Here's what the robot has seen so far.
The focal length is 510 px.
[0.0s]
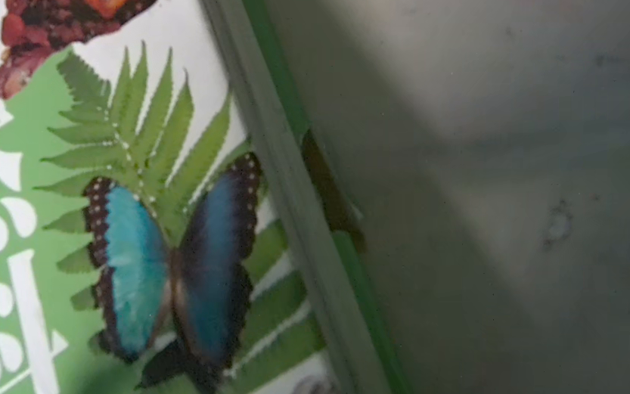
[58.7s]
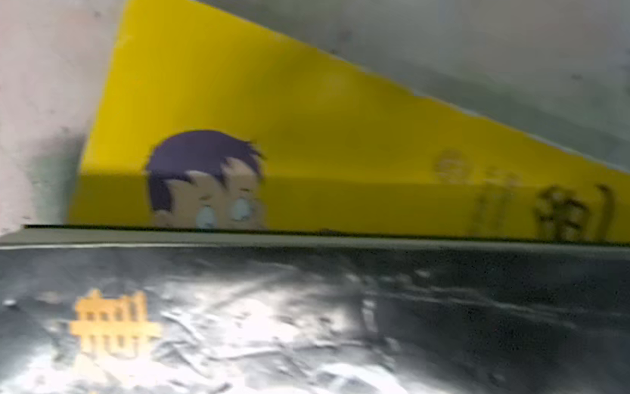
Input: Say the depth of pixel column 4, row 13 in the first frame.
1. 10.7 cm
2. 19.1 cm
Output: 1
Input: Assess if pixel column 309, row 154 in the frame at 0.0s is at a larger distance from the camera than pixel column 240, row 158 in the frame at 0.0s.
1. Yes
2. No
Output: 1
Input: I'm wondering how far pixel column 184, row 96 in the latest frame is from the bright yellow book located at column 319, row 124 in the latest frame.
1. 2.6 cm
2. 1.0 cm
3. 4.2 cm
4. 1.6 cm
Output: 3
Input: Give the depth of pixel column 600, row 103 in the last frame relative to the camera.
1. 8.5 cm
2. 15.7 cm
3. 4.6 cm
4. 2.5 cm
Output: 2
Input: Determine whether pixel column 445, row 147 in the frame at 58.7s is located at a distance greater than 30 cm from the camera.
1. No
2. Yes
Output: 1
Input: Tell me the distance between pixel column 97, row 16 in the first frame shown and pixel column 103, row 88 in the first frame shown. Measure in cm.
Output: 1.5 cm.
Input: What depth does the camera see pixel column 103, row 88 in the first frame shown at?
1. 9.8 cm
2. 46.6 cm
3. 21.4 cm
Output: 1
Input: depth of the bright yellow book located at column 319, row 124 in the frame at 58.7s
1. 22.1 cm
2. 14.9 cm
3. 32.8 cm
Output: 2
